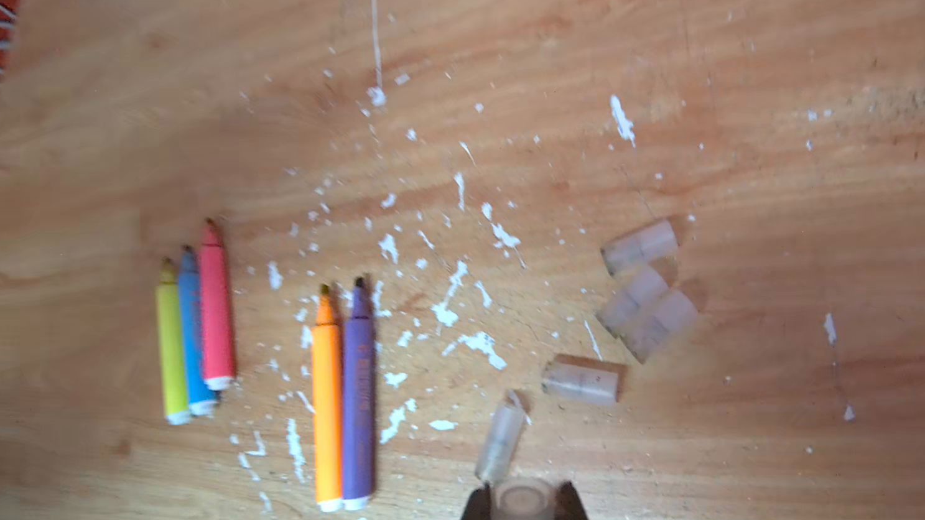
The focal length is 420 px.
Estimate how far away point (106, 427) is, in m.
0.328
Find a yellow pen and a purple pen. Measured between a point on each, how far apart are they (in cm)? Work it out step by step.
Yellow pen: pixel (178, 414), depth ≈ 28.9 cm
Purple pen: pixel (357, 331), depth ≈ 25.1 cm
Difference across the image ≈ 15.1 cm
Depth difference = 28.9 - 25.1 = 3.8 cm
Total distance = √(difference across the image² + depth difference²) = √(15.1² + 3.8²) = 15.6 cm
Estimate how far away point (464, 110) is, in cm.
27.2
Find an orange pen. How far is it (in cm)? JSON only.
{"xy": [328, 365], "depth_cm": 25.3}
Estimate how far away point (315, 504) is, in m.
0.252
